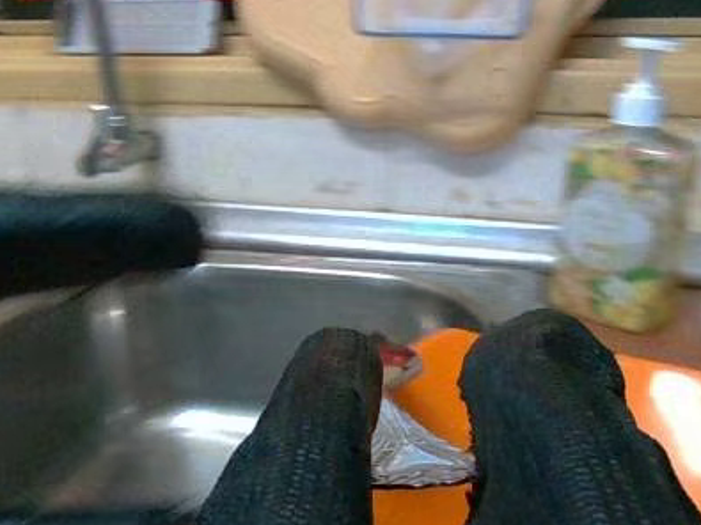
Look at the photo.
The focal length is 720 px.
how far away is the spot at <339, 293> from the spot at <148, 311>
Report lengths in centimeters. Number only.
16.6
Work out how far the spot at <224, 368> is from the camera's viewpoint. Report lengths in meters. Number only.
0.608
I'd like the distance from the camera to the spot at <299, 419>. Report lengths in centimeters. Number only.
7.4
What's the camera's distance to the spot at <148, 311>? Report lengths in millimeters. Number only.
600
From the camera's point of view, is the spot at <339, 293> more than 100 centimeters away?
nope
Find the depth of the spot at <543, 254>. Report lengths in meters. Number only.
0.567
